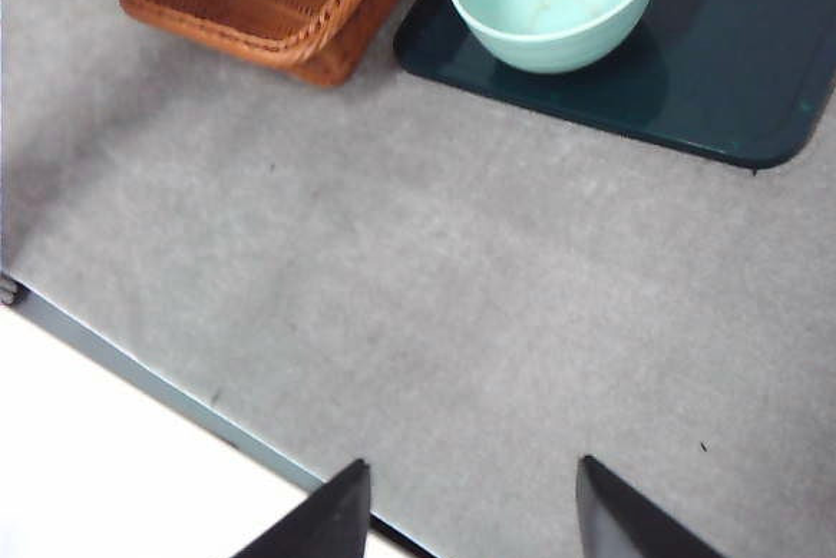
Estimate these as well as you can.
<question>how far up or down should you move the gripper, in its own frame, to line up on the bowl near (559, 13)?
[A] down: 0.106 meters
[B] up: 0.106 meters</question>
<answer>B</answer>
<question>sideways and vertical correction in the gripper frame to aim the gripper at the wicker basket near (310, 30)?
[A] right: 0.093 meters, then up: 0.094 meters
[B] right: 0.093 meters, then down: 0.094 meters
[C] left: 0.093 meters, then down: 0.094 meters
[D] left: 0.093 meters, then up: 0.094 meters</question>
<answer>D</answer>
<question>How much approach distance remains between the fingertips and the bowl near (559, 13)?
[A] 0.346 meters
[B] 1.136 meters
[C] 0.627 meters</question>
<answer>A</answer>
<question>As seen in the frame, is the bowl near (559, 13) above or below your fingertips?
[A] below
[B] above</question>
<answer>B</answer>
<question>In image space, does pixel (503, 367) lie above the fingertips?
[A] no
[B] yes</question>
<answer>B</answer>
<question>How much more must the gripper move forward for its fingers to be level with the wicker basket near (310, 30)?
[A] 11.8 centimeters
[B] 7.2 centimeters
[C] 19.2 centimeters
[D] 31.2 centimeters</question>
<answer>D</answer>
